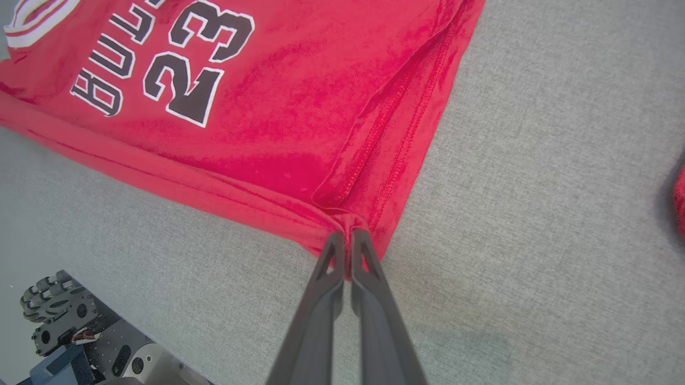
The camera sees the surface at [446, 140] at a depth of 0.161 m.
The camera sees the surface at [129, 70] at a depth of 0.199 m.
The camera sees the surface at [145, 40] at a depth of 0.202 m.
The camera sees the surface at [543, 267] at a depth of 0.144 m.
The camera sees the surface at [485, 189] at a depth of 0.154 m.
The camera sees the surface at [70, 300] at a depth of 0.198 m.
